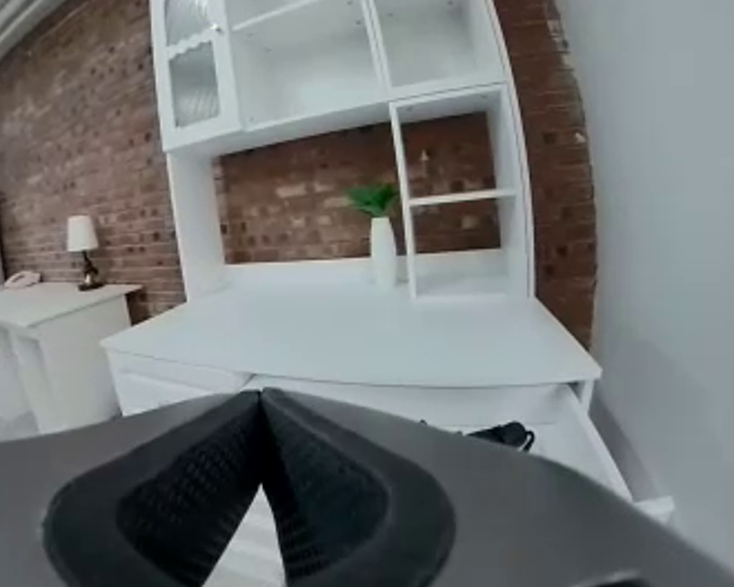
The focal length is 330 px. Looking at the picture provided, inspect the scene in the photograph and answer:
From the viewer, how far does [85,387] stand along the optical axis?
3.605 ft

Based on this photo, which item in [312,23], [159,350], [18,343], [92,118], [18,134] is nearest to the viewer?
[159,350]

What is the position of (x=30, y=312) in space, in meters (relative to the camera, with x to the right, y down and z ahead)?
(-1.369, 0.156, 0.967)

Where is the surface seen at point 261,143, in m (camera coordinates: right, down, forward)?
(-0.347, -0.517, 1.042)

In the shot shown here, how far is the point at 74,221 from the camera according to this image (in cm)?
120.1

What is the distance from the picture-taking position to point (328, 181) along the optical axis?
45.07 inches

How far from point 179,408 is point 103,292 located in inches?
64.85

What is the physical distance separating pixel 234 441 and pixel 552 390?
616 millimetres

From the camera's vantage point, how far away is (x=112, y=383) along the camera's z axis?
4.062ft

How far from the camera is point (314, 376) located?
0.60m

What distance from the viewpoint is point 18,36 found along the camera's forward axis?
1062mm

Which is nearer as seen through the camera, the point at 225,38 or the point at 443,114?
the point at 225,38

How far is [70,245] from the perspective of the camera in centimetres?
121.7

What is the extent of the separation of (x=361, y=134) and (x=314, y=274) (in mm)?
514

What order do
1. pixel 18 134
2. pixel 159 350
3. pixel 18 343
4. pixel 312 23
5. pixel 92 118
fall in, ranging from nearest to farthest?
1. pixel 159 350
2. pixel 312 23
3. pixel 18 343
4. pixel 92 118
5. pixel 18 134

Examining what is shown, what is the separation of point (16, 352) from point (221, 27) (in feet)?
5.31

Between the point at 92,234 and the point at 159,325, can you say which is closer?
the point at 159,325

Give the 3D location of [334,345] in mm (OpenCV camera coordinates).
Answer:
(-63, 107, 699)

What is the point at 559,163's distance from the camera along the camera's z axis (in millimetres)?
1031

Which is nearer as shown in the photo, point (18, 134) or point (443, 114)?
point (443, 114)

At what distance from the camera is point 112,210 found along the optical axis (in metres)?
1.32

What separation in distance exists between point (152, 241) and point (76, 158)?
0.75 m

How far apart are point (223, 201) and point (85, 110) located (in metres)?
1.06
